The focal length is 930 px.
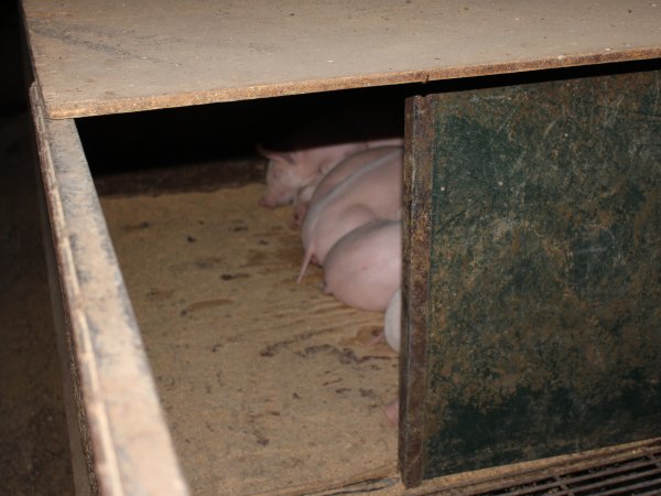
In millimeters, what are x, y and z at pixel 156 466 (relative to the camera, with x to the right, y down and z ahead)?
(-145, 182, 775)

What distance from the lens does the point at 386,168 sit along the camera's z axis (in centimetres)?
335

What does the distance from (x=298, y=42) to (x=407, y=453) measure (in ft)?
3.25

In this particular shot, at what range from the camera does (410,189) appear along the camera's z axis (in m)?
1.91

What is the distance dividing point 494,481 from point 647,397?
1.44 ft

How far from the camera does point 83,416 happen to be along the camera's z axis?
1359 mm

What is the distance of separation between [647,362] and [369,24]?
1.05 m

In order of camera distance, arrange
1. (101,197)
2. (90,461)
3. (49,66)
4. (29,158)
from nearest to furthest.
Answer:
1. (90,461)
2. (49,66)
3. (101,197)
4. (29,158)

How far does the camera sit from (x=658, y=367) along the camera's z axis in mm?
2264

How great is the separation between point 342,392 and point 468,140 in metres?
1.11

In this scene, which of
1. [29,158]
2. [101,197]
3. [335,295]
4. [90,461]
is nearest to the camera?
[90,461]

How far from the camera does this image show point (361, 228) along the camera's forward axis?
3.18 m

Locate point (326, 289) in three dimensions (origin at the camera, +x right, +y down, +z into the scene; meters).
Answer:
(-0.01, 0.14, 3.25)

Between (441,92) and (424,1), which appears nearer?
(441,92)

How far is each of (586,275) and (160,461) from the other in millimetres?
1493

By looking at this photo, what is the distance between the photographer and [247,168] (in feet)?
14.1

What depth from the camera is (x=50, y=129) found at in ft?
4.86

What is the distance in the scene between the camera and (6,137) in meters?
5.31

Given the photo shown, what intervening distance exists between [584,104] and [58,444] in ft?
5.69

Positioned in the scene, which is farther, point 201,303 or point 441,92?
point 201,303

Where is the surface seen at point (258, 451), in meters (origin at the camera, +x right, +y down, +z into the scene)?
(-0.19, 0.54, 2.47)

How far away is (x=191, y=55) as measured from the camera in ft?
5.84

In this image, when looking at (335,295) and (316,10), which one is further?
(335,295)
